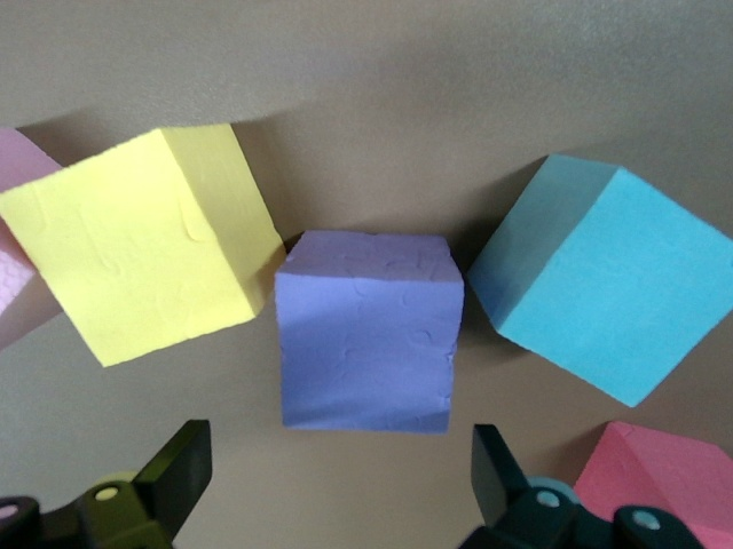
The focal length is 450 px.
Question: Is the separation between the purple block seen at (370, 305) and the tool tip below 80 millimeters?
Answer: Yes

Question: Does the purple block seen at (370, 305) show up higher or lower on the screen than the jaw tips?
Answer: Higher

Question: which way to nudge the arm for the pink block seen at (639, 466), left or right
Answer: Right

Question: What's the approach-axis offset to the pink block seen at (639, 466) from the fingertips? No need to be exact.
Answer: 3 centimeters

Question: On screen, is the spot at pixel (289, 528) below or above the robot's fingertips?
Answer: Below

